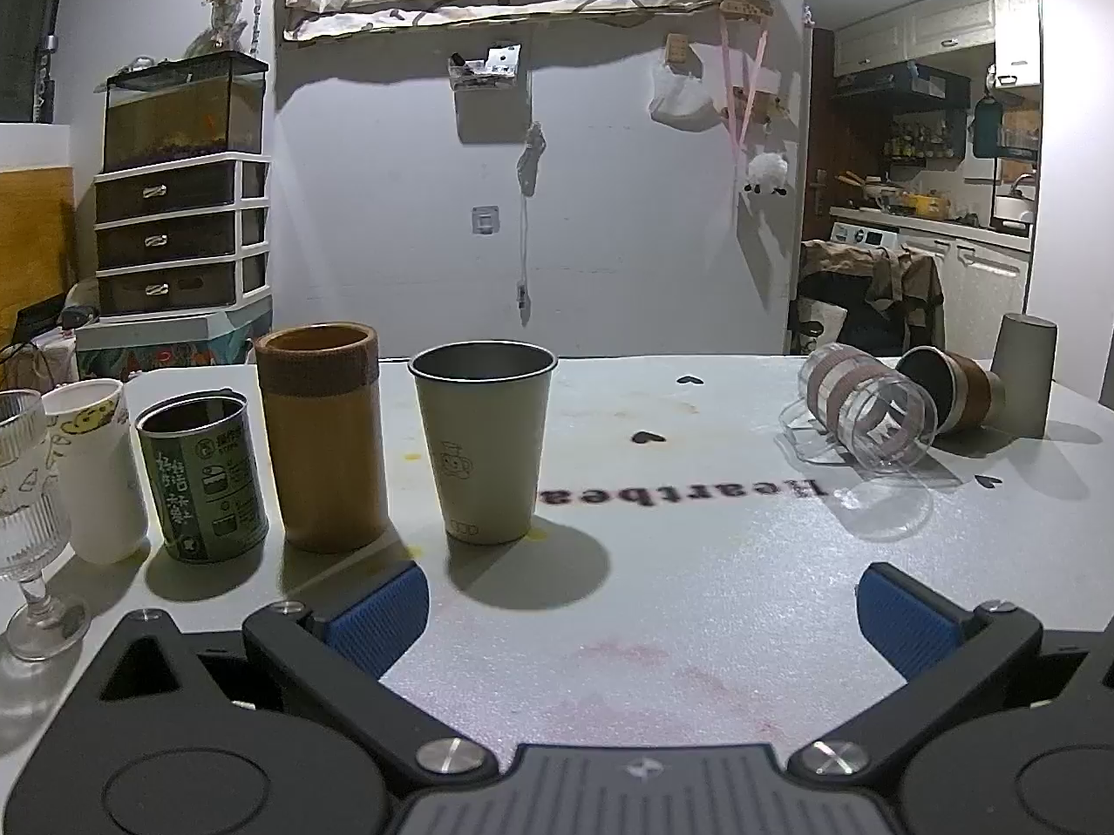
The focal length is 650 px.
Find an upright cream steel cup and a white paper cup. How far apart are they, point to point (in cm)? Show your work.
Upright cream steel cup: at (483, 441), depth ≈ 32.2 cm
White paper cup: at (98, 467), depth ≈ 25.6 cm
Difference across the image ≈ 21.0 cm
Depth difference = 32.2 − 25.6 = 6.6 cm
Distance = √(difference across the image² + depth difference²) = √(21.0² + 6.6²) = 22.0 cm
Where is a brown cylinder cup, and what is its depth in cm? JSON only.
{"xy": [322, 434], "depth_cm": 30.5}
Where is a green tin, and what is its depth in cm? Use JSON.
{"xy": [200, 471], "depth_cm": 28.3}
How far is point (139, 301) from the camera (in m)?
0.891
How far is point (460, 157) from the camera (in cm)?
113.9
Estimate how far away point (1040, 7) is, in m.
1.531
